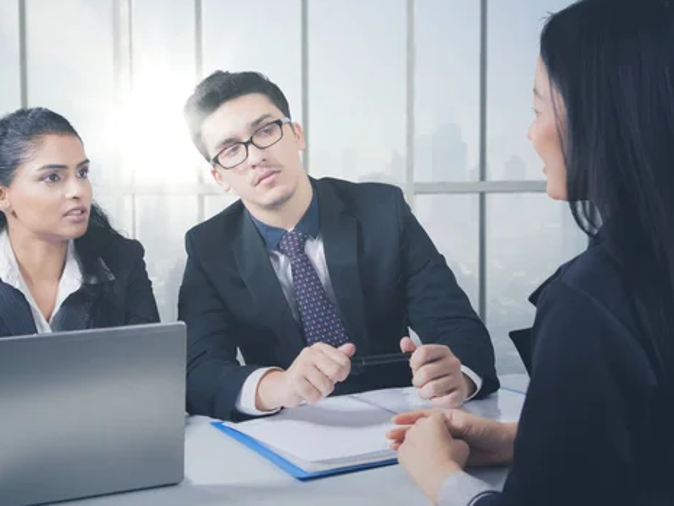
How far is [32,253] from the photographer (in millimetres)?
2044

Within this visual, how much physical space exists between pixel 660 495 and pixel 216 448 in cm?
74

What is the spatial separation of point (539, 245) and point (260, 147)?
2.01 meters

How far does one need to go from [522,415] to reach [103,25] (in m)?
2.72

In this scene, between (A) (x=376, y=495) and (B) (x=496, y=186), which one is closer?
(A) (x=376, y=495)

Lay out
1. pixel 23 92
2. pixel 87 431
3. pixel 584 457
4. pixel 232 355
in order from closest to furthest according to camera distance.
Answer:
pixel 584 457
pixel 87 431
pixel 232 355
pixel 23 92

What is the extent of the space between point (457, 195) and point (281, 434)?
232 centimetres

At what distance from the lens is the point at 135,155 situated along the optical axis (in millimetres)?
3012

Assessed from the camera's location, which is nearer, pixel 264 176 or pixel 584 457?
pixel 584 457

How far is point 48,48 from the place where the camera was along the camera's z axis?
117 inches

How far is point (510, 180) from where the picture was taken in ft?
11.4

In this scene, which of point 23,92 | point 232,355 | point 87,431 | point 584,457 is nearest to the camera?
point 584,457

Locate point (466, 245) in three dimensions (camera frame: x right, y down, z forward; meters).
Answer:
(0.63, -0.04, 3.55)

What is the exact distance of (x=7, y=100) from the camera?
2996 mm

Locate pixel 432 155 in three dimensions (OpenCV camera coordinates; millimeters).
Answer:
(443, -451, 3341)

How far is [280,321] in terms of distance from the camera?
6.78 ft

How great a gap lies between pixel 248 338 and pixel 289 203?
43 centimetres

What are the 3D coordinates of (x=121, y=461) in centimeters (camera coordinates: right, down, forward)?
(-32, 31, 104)

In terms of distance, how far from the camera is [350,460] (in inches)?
45.4

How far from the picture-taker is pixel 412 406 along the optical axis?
1503 millimetres

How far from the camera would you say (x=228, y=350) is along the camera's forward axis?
1.95m

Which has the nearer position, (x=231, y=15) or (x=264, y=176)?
(x=264, y=176)

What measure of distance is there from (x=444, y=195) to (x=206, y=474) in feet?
8.06
